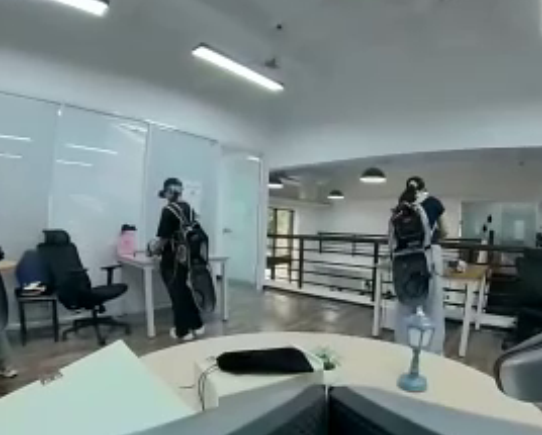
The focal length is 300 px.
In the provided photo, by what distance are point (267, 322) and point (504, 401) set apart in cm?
303.7

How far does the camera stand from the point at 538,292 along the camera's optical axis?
224.1 cm

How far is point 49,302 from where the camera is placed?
2.769 metres

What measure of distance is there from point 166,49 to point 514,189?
17.054 ft

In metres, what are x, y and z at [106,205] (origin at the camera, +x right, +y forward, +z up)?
(-1.929, 3.447, 0.157)

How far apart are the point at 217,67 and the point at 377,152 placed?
8.831ft

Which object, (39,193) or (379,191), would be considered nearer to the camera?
(39,193)

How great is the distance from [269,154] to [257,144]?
0.297 meters

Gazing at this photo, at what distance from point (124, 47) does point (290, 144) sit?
9.292ft

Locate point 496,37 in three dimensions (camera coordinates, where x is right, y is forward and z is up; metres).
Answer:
(2.562, 2.745, 2.215)

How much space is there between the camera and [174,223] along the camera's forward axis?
107.69 inches

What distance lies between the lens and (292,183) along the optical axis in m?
5.696

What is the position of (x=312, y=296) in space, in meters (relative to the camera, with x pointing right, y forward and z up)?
(0.630, 4.603, -1.230)

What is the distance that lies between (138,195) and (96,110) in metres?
1.122

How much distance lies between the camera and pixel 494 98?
2886mm

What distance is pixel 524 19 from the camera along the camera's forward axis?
239.2 centimetres

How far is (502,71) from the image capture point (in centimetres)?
278.1

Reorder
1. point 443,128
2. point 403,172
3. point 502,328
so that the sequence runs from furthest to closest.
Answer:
1. point 403,172
2. point 443,128
3. point 502,328

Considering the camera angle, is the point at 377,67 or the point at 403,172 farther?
the point at 403,172

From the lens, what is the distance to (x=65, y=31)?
9.711ft

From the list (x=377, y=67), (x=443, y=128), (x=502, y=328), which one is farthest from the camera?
(x=377, y=67)

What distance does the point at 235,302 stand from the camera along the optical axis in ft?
13.801
